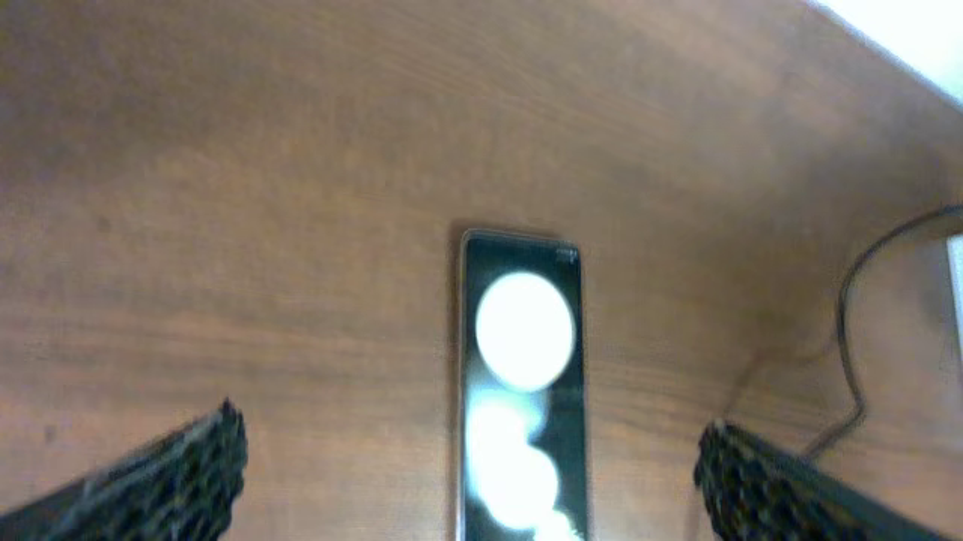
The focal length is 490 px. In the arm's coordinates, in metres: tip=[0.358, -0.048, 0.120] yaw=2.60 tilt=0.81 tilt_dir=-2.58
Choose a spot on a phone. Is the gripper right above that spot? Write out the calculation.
Phone: pixel (522, 448)
Spot straight below the gripper: (350, 414)
Offset right in the image ≈ 0.085 m
Offset up in the image ≈ -0.017 m
Image right, in the arm's axes = (cos(yaw), sin(yaw)) = (cos(2.60), sin(2.60)) = (-0.857, 0.516)
Image up, in the arm's axes = (-sin(yaw), cos(yaw)) = (-0.516, -0.857)
Move = offset right × image right + offset up × image up = 0.085 × (-0.857, 0.516) + (-0.017) × (-0.516, -0.857) = (-0.064, 0.058) m
Target = tip + move = (0.358, -0.048) + (-0.064, 0.058) = (0.294, 0.010) m
Distance to move = √((-0.064)² + 0.058²) = 0.086 m
Lined up (within 0.02 m)? 0.086 ≥ 0.02, so no
